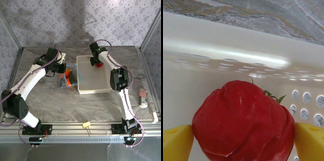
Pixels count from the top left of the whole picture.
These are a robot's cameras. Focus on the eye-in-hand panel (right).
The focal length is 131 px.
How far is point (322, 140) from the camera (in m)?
0.07
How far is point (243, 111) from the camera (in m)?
0.08
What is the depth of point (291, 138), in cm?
8.6
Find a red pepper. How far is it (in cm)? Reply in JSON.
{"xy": [241, 110], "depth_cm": 8.0}
